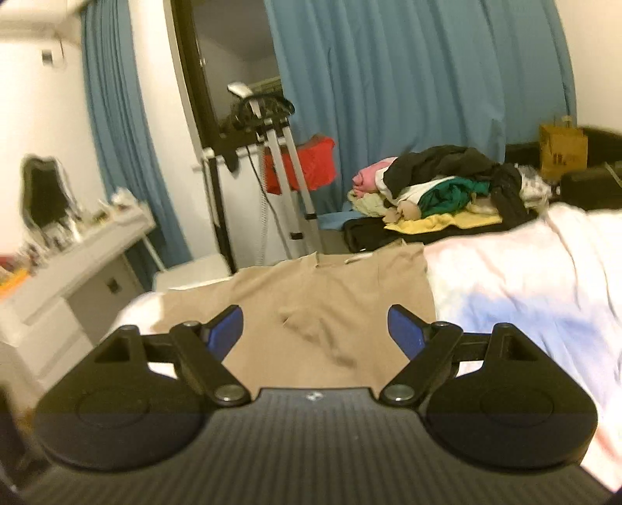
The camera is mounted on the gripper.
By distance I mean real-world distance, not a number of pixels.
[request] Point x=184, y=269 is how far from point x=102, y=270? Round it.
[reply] 26 in
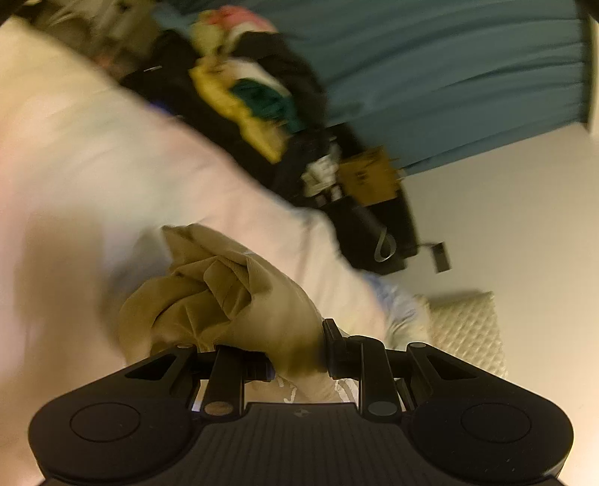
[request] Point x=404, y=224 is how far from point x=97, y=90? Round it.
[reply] 60 in
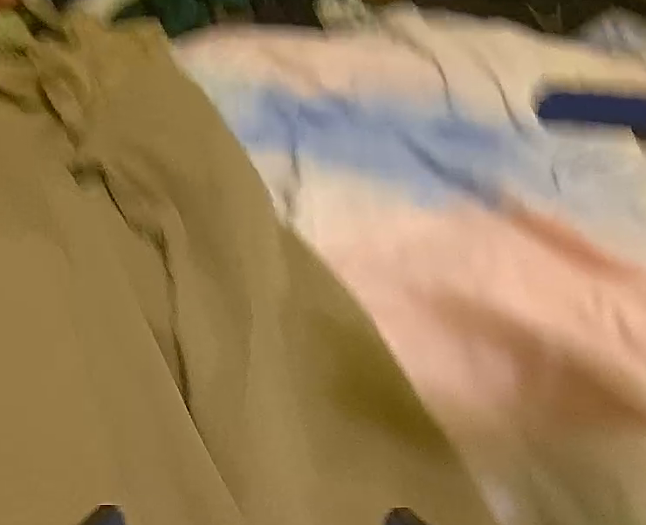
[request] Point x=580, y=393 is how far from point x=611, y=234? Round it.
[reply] 8 in
